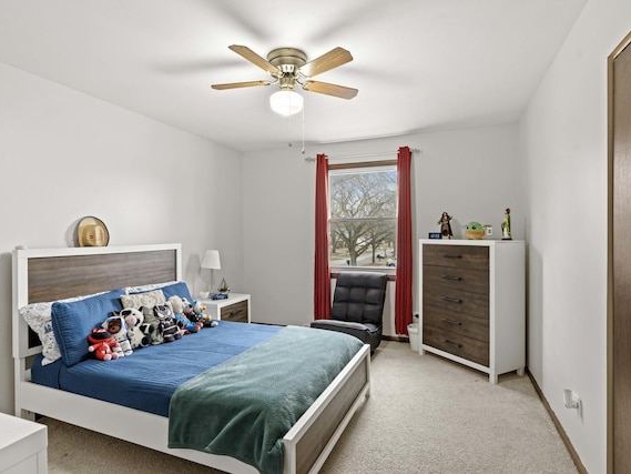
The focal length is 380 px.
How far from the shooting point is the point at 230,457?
189 centimetres

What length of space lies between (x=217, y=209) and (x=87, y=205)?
6.29 feet

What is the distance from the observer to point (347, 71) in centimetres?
281

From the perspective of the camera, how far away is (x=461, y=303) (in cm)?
375

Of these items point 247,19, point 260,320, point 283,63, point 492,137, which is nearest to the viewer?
point 247,19

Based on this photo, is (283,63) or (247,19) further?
(283,63)

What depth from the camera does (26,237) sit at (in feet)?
8.86

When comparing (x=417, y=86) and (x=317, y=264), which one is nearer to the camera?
(x=417, y=86)

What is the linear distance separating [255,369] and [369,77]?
2.27m

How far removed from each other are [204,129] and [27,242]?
7.21ft

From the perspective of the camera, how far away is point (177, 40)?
231 cm

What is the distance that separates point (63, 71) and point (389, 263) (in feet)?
12.7

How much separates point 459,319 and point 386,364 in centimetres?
88

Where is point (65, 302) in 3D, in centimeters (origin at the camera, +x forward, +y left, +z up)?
(264, 178, -47)

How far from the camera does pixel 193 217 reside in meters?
4.50

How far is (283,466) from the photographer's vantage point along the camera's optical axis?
173 cm

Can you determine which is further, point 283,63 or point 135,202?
point 135,202

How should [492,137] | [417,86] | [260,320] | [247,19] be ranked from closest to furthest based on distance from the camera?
[247,19] < [417,86] < [492,137] < [260,320]

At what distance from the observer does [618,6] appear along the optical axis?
1654 millimetres

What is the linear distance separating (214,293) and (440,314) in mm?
2614

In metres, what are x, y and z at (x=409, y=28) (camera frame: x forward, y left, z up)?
(2.22, -0.55, 1.22)

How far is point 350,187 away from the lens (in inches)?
201

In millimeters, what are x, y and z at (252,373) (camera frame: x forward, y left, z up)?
(2227, 376, -811)
